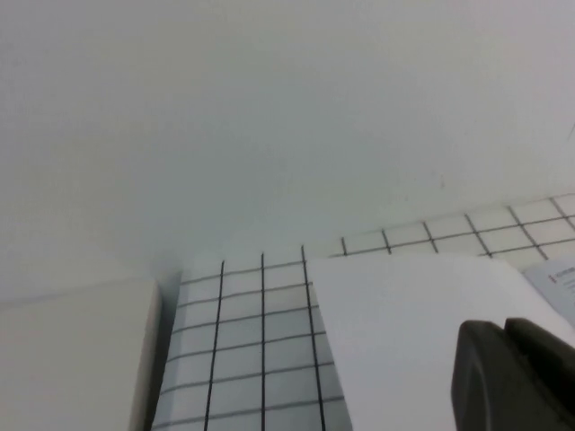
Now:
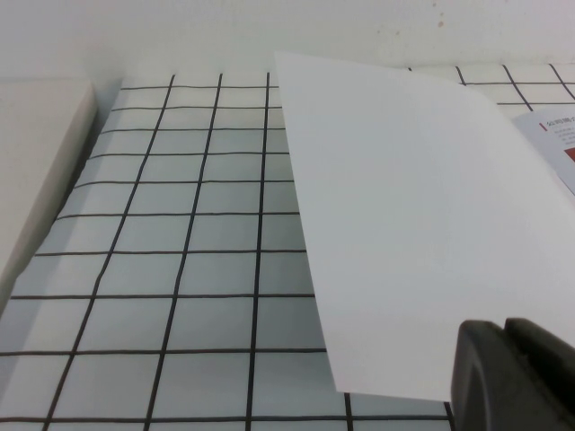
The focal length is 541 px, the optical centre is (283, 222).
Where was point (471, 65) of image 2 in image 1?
[478, 210]
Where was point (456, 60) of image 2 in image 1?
[464, 209]
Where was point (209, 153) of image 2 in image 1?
[266, 340]
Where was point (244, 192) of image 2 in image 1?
[302, 379]
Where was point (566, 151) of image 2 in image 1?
out of view
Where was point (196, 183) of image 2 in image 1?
[260, 375]
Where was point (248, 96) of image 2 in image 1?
[289, 274]
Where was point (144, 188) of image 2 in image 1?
[217, 386]
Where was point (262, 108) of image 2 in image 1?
[303, 284]
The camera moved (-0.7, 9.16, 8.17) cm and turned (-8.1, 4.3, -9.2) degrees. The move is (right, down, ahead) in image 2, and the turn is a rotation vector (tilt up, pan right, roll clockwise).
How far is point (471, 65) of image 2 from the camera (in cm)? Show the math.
In image 1: (478, 210)
Lens distortion: small
Corrected for the turn = (478, 210) rotated by (8.1, -4.3, 9.2) degrees = (440, 162)
Shift in y = 162 − 65 = 97 px
Pixels from centre = 162 − 222 = -60 px
Depth = (focal length × move down − pixels from centre × move ahead) ÷ shift = (541 × 9.16 − (-60) × 8.17) ÷ 97 = (4955.56 − (-490.2)) ÷ 97 = 5445.76 ÷ 97 = 56.1 cm
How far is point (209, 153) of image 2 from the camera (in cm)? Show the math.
In image 1: (266, 340)
Lens distortion: small
Corrected for the turn = (266, 340) rotated by (8.1, -4.3, 9.2) degrees = (214, 255)
Shift in y = 255 − 153 = 102 px
Pixels from centre = 255 − 222 = 33 px
Depth = (focal length × move down − pixels from centre × move ahead) ÷ shift = (541 × 9.16 − 33 × 8.17) ÷ 102 = (4955.56 − 269.61) ÷ 102 = 4685.95 ÷ 102 = 45.9 cm
